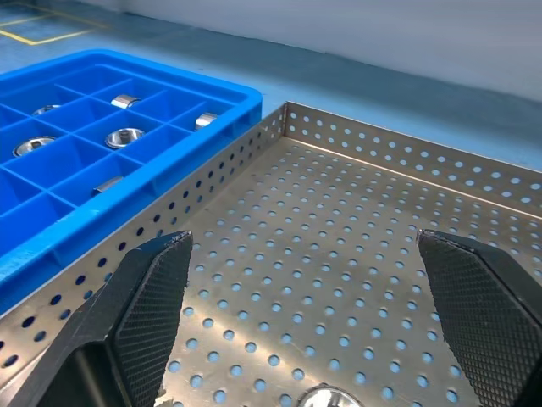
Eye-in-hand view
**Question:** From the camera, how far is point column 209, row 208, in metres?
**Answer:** 0.301 metres

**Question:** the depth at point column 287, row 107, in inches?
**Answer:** 15.3 inches

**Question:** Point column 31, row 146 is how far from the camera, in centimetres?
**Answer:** 29.7 centimetres

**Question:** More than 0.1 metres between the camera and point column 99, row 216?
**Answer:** yep

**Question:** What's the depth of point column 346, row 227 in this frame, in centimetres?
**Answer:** 29.4 centimetres

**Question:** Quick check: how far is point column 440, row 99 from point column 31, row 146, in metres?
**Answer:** 0.542 metres

